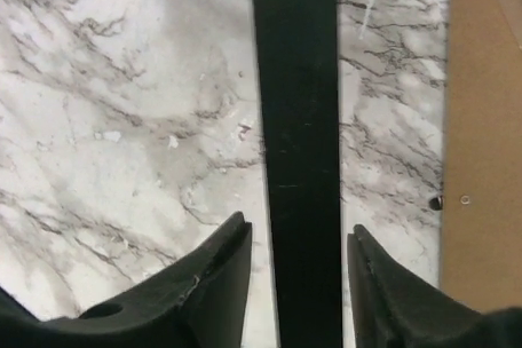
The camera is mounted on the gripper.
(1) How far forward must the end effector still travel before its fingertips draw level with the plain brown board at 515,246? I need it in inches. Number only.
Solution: 1.5
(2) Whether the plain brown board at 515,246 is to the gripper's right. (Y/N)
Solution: Y
